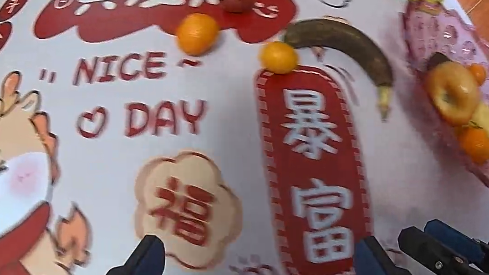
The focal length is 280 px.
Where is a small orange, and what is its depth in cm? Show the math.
Position in the image: (278, 56)
Endpoints: (261, 49), (296, 67)
Span in pixels = sqrt((296 - 261)^2 + (67 - 49)^2) = 39 px
Actual span ≈ 3.6 cm
Depth = focal length * actual span / span in pixels = 280 * 3.6 / 39 = 25.8 cm
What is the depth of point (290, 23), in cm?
28.8
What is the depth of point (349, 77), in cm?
28.3
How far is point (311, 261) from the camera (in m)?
0.219
